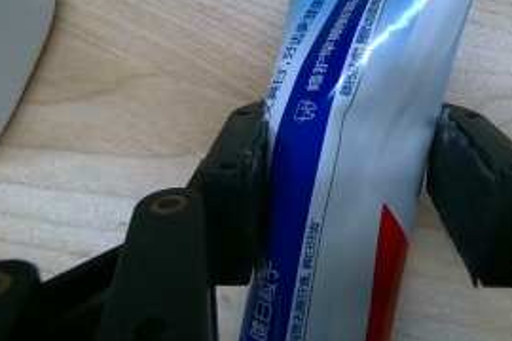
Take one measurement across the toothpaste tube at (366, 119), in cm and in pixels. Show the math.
Actual size ≈ 3.5 cm
Opposite edges: (270, 94), (432, 136)
Size in pixels = sqrt((432 - 270)^2 + (136 - 94)^2) = 167 px
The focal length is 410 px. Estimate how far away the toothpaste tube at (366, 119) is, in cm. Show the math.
Depth = focal length * actual size / size in pixels = 410 * 3.5 / 167 = 8.6 cm
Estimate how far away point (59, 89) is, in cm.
11.8
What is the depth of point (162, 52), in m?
0.12
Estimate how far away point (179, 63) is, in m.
0.12
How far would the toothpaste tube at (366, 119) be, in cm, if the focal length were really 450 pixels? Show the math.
Depth = focal length * actual size / size in pixels = 450 * 3.5 / 167 = 9.4 cm
